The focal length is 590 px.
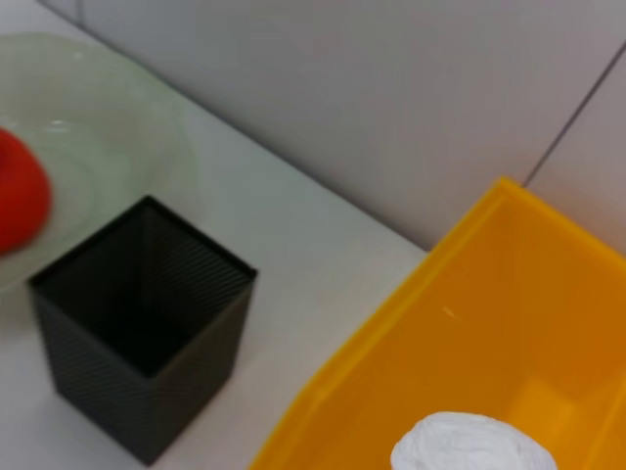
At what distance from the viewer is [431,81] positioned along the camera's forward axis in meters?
0.379

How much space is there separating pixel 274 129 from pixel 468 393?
250 millimetres

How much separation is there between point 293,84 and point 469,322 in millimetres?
213

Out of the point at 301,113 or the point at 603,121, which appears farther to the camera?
the point at 301,113

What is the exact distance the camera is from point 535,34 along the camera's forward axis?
1.077 feet

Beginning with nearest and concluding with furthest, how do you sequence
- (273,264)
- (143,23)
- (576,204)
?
(576,204)
(273,264)
(143,23)

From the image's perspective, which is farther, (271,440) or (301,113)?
(301,113)

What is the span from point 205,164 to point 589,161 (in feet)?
0.894

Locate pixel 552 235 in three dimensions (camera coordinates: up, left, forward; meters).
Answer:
(0.001, -0.134, 0.344)

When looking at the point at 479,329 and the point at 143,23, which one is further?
the point at 143,23

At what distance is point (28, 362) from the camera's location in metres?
0.343

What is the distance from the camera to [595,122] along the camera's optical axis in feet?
1.119

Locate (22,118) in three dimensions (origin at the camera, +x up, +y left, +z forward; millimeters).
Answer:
(86, 219, 440)

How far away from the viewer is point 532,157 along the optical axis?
14.66 inches

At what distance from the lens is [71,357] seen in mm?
276

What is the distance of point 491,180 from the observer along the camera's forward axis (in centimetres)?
39.9

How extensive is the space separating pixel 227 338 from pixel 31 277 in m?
0.093

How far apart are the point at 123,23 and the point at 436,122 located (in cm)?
28.7

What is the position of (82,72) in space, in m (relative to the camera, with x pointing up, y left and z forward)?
(0.120, 0.174, 0.440)

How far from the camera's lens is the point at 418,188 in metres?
0.438

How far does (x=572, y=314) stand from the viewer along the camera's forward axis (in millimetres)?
364

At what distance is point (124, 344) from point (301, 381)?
10.9 cm

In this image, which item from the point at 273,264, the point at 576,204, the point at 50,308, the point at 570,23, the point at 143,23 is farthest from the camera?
the point at 143,23
